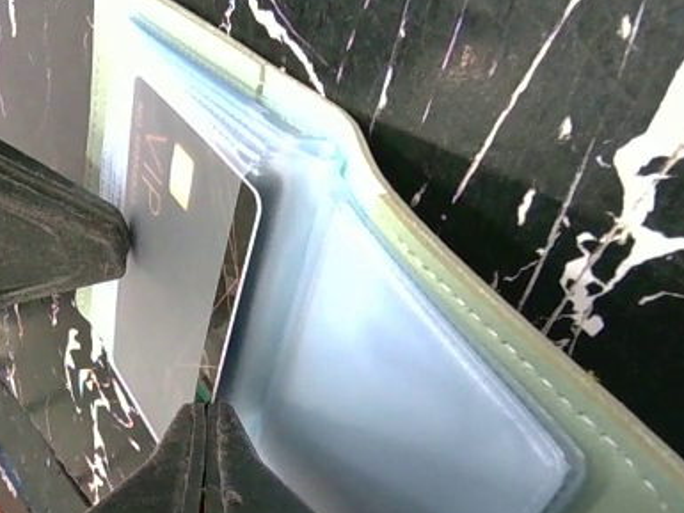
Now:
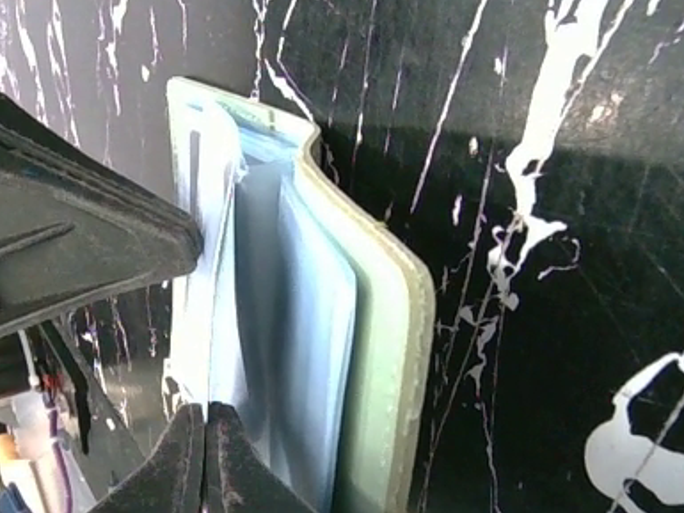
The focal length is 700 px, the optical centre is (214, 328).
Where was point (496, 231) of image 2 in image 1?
[583, 239]
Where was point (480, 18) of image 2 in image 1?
out of view
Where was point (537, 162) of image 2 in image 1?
[666, 160]
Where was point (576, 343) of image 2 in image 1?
[683, 385]
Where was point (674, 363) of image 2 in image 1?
out of view
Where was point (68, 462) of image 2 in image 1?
out of view
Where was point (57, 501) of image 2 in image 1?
out of view
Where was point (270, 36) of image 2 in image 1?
out of view
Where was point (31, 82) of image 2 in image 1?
out of view
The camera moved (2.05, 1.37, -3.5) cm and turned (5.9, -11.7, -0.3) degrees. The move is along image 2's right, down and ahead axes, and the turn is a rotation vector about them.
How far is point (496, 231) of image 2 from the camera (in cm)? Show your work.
In image 1: (583, 239)
Lens distortion: small
Without the rotation = (583, 239) rotated by (-5.9, 11.7, 0.3) degrees = (787, 307)
Parallax in x = 787 − 496 = 291 px
Pixels from centre = 787 − 214 = 573 px
Depth = (focal length × move right − pixels from centre × move ahead) ÷ parallax = (700 × 2.05 − 573 × (-3.5)) ÷ 291 = (1435 − (-2005.5)) ÷ 291 = 3440.5 ÷ 291 = 11.8 cm
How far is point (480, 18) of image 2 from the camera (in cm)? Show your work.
In image 1: out of view, so can't triangulate
Depth ≈ 10.9 cm
